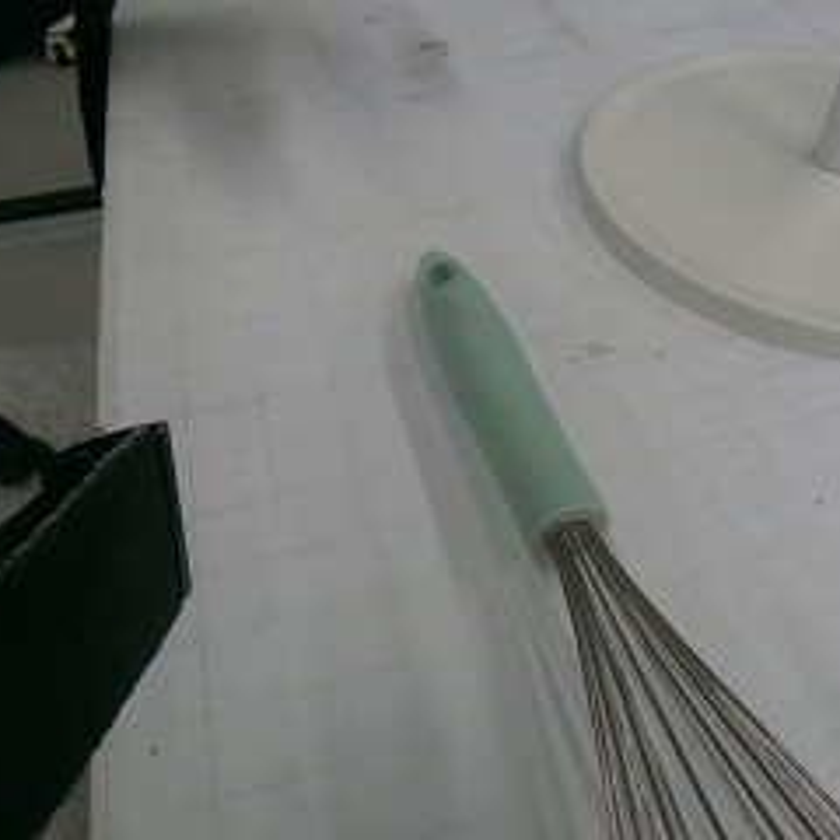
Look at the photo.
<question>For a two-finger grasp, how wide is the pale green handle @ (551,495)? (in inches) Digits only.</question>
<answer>0.9</answer>
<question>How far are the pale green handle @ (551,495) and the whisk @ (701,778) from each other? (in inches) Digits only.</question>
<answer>2.8</answer>
